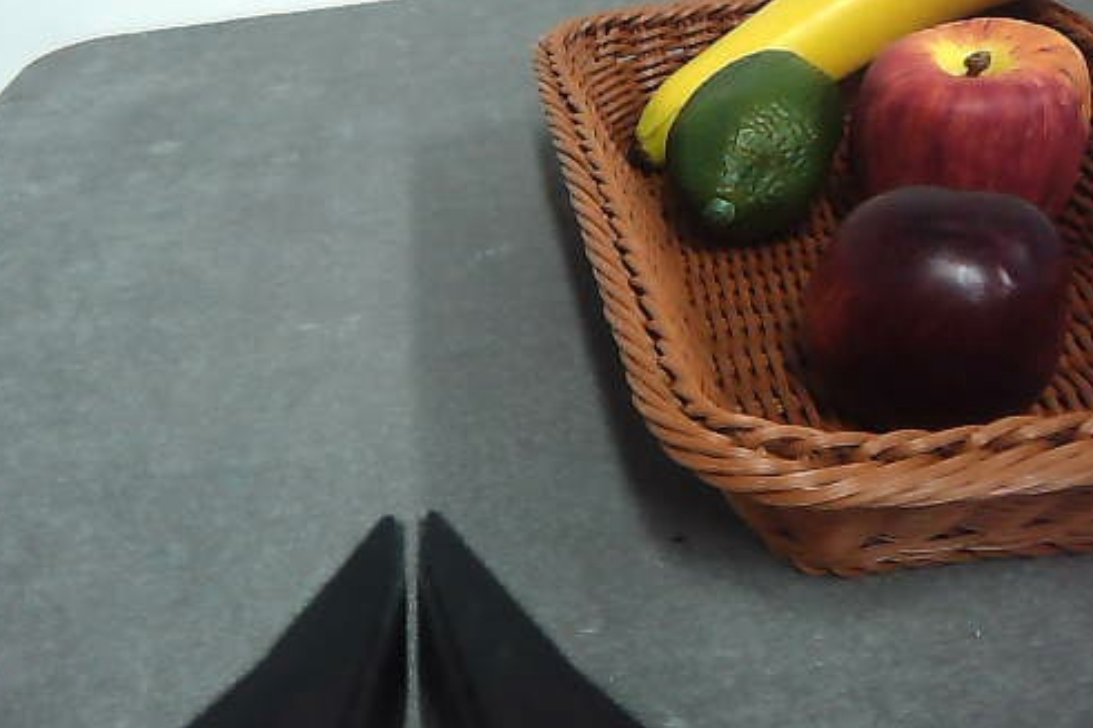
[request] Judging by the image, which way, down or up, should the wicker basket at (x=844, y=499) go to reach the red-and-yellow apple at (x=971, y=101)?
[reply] up
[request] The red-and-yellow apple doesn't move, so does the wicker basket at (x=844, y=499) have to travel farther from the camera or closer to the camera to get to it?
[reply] farther
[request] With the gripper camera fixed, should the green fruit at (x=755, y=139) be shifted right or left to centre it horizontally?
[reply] left
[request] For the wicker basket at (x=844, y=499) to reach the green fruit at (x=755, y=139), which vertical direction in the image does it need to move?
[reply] up
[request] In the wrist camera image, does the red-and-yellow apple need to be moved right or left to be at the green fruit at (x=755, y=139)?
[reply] left
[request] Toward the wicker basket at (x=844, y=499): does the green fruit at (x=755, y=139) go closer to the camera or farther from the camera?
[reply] closer
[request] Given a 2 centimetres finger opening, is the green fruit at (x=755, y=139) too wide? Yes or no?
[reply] yes
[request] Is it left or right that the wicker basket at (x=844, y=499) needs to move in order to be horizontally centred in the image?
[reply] left
